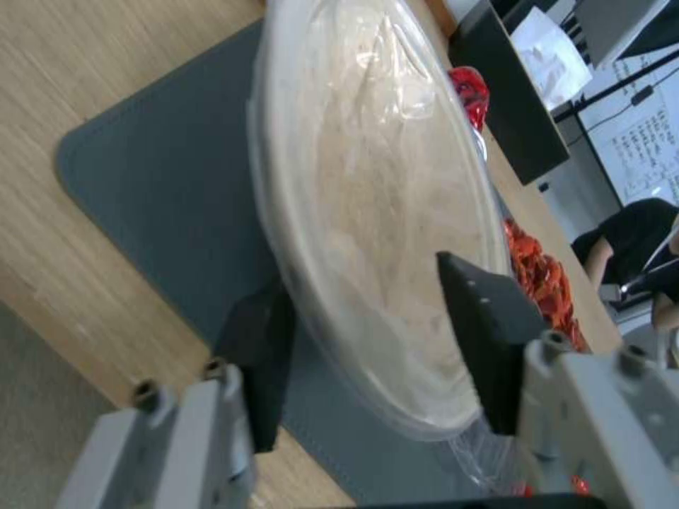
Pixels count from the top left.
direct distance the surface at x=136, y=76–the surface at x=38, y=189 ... 6.0 centimetres
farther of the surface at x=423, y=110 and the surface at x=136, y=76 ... the surface at x=423, y=110
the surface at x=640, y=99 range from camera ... 208.5 centimetres
